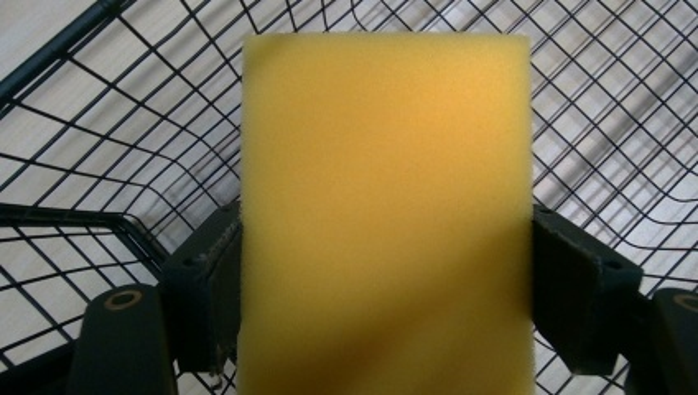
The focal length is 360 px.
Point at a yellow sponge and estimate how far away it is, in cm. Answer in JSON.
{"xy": [387, 216], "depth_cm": 7.7}
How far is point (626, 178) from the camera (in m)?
0.14
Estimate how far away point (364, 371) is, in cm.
7.7
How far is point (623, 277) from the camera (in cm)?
6.3
